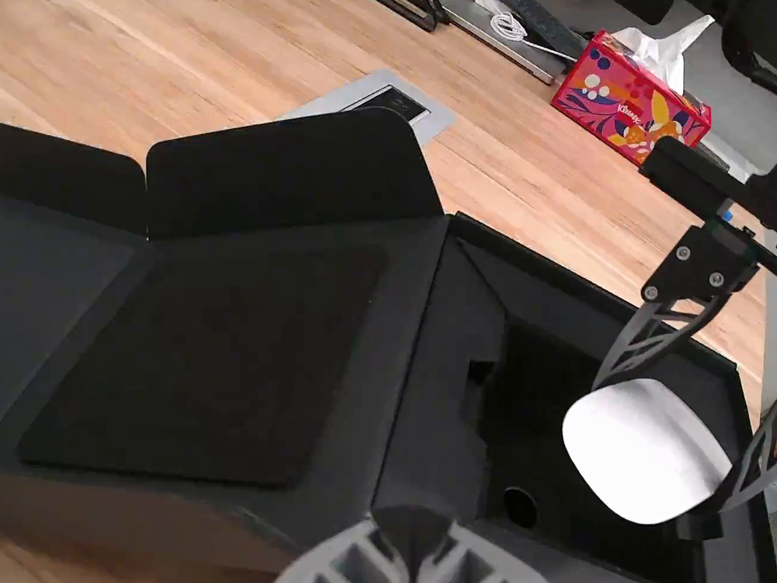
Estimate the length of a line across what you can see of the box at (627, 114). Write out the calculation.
Real size ≈ 11.7 cm
Edges: (607, 143), (654, 79)
Size in pixels = √((654 − 607)² + (143 − 79)²) = 79 px
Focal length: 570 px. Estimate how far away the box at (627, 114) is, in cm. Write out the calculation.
Depth = focal length × real size / size in pixels = 570 × 11.7 / 79 = 84.4 cm
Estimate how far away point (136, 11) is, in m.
0.587
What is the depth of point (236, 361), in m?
0.261
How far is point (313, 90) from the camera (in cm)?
63.0
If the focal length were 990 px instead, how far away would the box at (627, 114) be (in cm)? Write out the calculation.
Depth = focal length × real size / size in pixels = 990 × 11.7 / 79 = 146.6 cm
